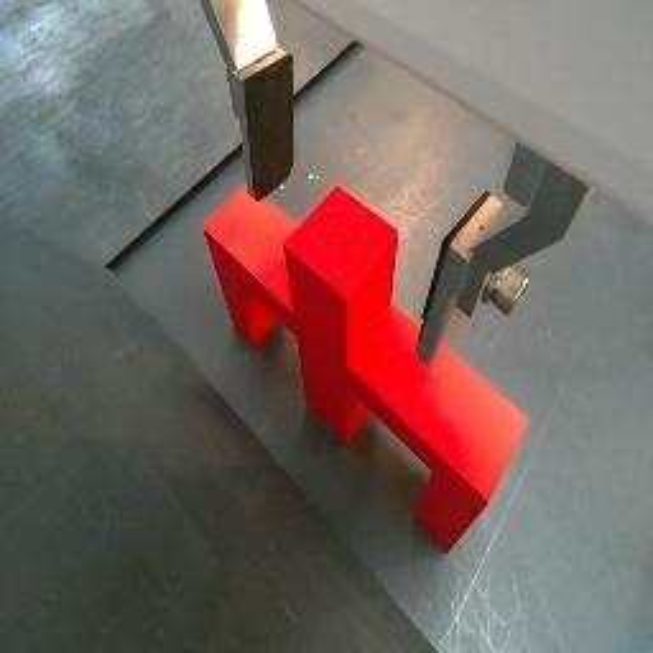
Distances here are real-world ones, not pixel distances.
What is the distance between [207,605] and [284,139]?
12.1 cm

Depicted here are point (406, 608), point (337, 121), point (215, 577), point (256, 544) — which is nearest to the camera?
point (215, 577)

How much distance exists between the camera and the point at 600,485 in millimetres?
200

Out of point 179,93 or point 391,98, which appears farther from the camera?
point 391,98

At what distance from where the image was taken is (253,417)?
0.743 ft

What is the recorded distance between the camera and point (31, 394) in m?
0.153

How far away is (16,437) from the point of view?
0.135m

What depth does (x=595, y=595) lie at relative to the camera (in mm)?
180

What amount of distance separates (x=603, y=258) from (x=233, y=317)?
0.241 meters

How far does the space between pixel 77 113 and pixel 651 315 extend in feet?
1.233

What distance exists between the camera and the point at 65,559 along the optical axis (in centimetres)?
11.5

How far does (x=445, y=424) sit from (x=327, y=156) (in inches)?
8.48

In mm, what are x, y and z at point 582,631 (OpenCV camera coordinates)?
(116, 100, 175)

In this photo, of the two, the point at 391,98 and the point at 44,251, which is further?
the point at 391,98

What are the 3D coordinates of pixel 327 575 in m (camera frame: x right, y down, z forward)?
(0.004, 0.077, 0.166)

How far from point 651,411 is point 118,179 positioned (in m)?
0.343

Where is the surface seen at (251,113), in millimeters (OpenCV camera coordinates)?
(-22, -52, 127)

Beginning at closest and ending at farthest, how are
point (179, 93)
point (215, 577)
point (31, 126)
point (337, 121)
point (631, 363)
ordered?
point (215, 577) < point (631, 363) < point (31, 126) < point (179, 93) < point (337, 121)

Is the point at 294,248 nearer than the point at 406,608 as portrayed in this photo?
Yes

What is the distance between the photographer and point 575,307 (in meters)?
0.245

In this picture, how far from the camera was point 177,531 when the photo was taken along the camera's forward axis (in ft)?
0.467

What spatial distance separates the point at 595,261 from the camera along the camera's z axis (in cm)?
25.9

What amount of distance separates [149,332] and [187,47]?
170 millimetres
